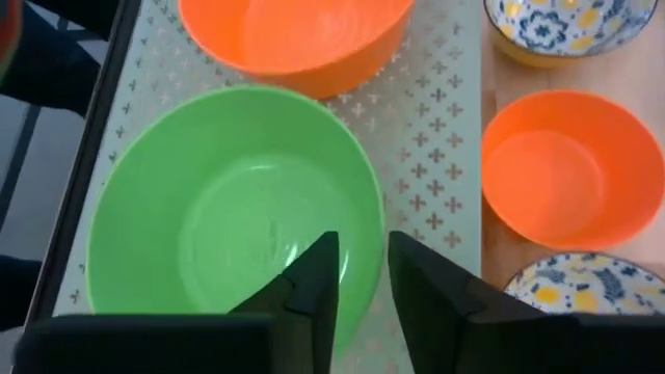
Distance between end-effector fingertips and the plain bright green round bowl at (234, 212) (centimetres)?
8.6cm.
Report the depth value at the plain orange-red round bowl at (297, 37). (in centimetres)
18.7cm.
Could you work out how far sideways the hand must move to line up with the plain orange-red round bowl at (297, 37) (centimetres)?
3.1cm to the left.
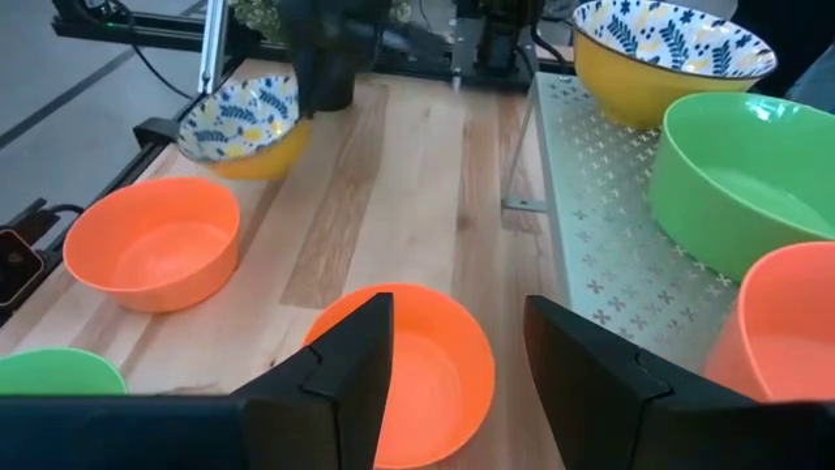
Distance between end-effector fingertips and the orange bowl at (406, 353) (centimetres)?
20.6cm.
